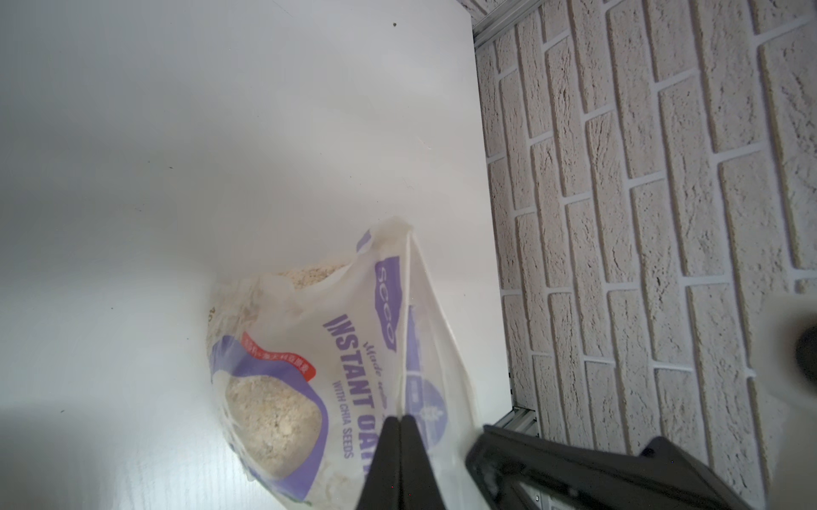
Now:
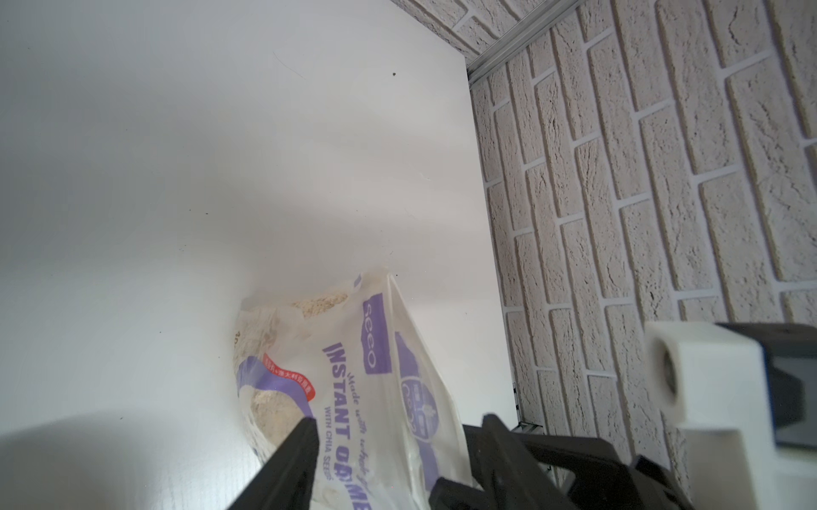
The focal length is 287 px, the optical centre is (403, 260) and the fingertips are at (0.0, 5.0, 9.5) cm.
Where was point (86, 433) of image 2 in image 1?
[15, 430]
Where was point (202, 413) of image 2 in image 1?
[167, 404]
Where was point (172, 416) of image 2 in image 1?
[129, 408]
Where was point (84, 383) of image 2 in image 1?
[12, 369]
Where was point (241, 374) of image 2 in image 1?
[214, 356]
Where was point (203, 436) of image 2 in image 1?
[169, 429]
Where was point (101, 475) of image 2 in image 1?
[37, 479]
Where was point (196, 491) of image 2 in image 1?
[160, 491]
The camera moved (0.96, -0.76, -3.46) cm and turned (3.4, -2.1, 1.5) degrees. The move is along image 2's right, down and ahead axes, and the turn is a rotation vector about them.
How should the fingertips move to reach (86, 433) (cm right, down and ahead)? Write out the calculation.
In image 1: (15, 430)
Lens distortion: small
Corrected for the turn = (15, 430) rotated by (-3.4, 2.1, -1.5) degrees = (34, 455)
Disparity in x = 34 − 86 = -52 px
Pixels from centre = 34 − 403 = -369 px
Depth = (focal length × move right − pixels from centre × move ahead) / disparity = (287 × 0.96 − (-369) × (-3.46)) / (-52) = (275.52 − 1276.74) / (-52) = -1001.22 / (-52) = 19.3 cm
Right of the camera ≈ -21.5 cm
Down from the camera ≈ 11.0 cm
Offset = (right, down, depth) − fingertips = (-21.5, 11.0, 19.3) − (0.0, 5.0, 9.5) = (-21.5, 6.0, 9.8) cm
Between the fingers? no
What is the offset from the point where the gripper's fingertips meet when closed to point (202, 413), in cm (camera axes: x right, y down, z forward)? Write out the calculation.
In image 1: (167, 404)
Lens distortion: small
Corrected for the turn = (167, 404) rotated by (-3.4, 2.1, -1.5) degrees = (181, 427)
Disparity in x = 181 − 202 = -21 px
Pixels from centre = 181 − 403 = -222 px
Depth = (focal length × move right − pixels from centre × move ahead) / disparity = (287 × 0.96 − (-222) × (-3.46)) / (-21) = (275.52 − 768.12) / (-21) = -492.6 / (-21) = 23.5 cm
Right of the camera ≈ -16.5 cm
Down from the camera ≈ 11.8 cm
Offset = (right, down, depth) − fingertips = (-16.5, 11.8, 23.5) − (0.0, 5.0, 9.5) = (-16.5, 6.8, 14.0) cm
Between the fingers? no
